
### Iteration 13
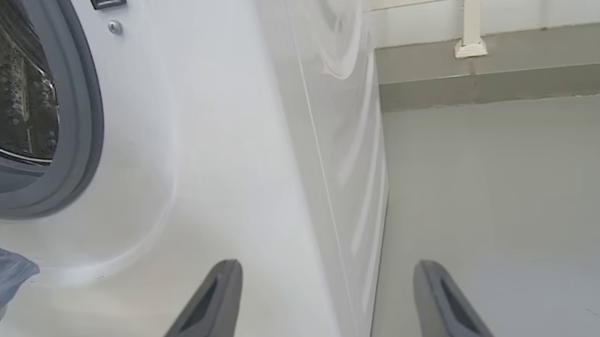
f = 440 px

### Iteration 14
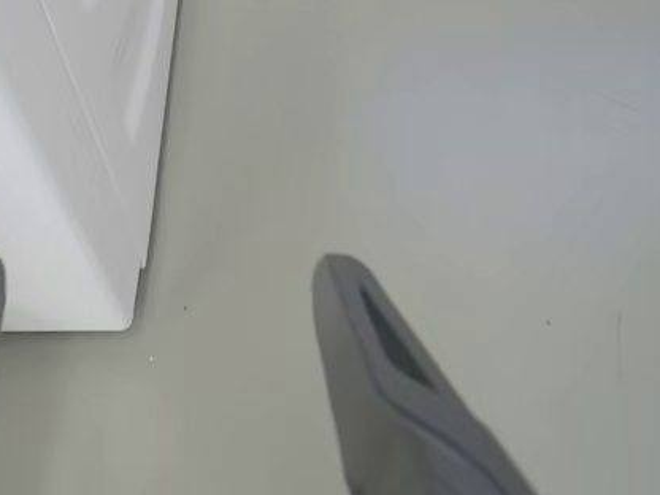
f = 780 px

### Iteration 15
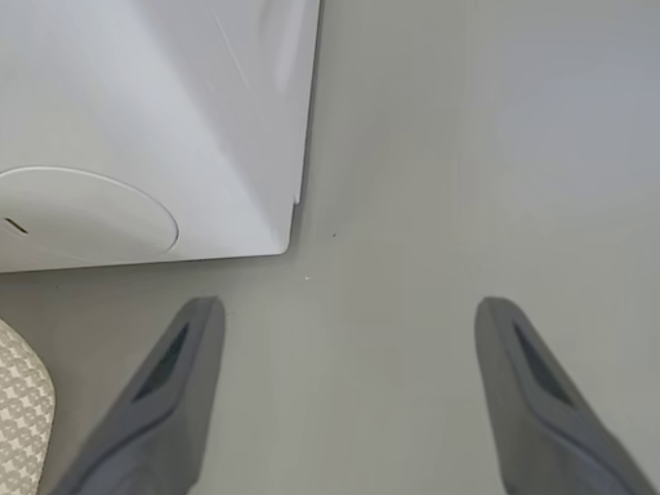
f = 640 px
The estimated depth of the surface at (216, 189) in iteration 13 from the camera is 31.2 cm.
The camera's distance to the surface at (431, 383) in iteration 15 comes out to 35.8 cm.
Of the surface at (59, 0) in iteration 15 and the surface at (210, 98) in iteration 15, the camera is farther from the surface at (210, 98) in iteration 15.
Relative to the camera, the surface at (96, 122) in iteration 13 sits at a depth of 32.6 cm.
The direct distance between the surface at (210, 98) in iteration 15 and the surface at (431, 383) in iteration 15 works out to 19.5 cm.
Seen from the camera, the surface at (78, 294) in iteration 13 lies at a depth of 43.2 cm.
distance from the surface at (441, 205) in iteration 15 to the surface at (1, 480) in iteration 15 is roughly 29.3 cm
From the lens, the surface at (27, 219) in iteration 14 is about 30.2 cm away.
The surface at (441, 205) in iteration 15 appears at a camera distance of 40.8 cm.
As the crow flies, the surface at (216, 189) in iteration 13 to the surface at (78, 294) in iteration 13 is 23.0 cm.
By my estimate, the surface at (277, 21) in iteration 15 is 38.7 cm from the camera.
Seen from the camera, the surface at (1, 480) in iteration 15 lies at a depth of 33.4 cm.
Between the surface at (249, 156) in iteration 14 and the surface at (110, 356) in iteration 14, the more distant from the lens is the surface at (249, 156) in iteration 14.
